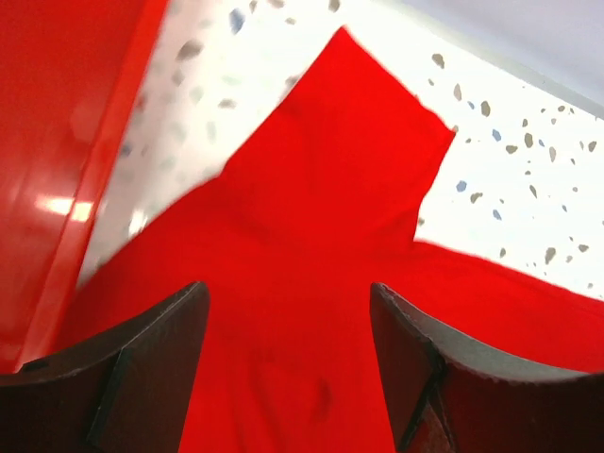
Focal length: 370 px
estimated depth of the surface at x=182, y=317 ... 116 mm
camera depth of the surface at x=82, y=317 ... 269 mm
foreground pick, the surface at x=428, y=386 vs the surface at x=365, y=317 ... the surface at x=428, y=386
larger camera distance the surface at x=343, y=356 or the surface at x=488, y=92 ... the surface at x=488, y=92
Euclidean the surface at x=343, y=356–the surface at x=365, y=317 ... 40 mm
